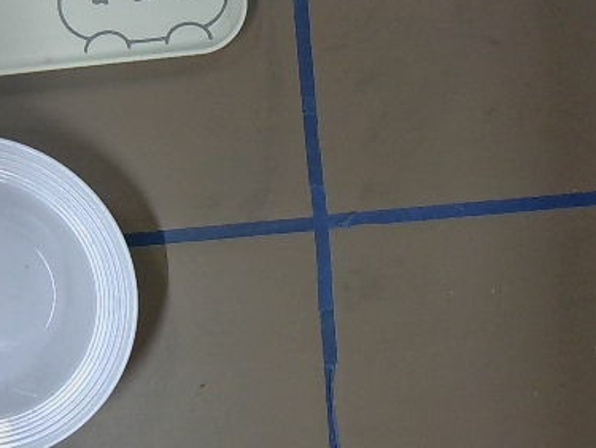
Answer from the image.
### What distance is point (97, 21) from the camera at? I need it in m. No need to be exact. Format: JSON
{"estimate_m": 0.50}

### How far is point (299, 296) located from point (272, 173)? I need it in m. No need to be exact. Format: JSON
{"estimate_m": 0.09}

### Find the distance between point (78, 196) and the camera. I need it in m. No need to be exact. Format: JSON
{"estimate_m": 0.49}

### What's the z-distance of point (272, 173) from the camera? I need it in m. No need to be exact. Format: JSON
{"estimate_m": 0.52}

### Can you tell how far point (299, 296) is from the camera? I need it in m. No need to be exact. Format: JSON
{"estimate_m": 0.52}

### how far away is point (388, 202) from the camera in this shot
I need it in m. No need to be exact. Format: JSON
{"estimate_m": 0.52}

### Give the 3D distance separating point (97, 21) and point (382, 297). I need it in m. No need to be exact. Format: JSON
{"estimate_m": 0.28}

